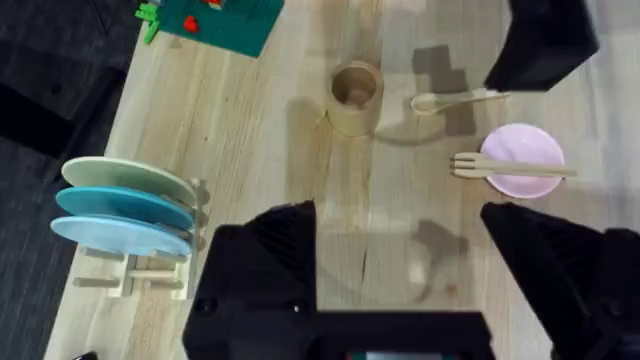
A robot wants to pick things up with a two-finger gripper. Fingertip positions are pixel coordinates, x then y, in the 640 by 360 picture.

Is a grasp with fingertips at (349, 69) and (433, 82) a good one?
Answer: No

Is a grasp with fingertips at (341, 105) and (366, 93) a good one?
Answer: No

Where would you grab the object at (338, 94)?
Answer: [[318, 101], [391, 98]]

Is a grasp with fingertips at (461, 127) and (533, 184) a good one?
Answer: No

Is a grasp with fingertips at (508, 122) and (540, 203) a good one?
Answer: Yes

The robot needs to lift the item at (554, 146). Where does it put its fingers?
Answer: [[480, 133], [539, 204]]

